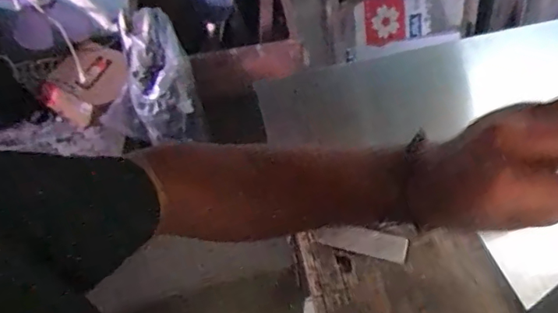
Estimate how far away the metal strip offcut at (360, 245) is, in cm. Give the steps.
Opposite edges: (315, 230), (407, 251)
Real span ≈ 14.7 cm
Span in the image = √((407 - 315)² + (251 - 230)²) = 94 px
Focal length ≈ 530 px
Depth = focal length · real span / span in the image = 530 · 14.7 / 94 = 82.9 cm
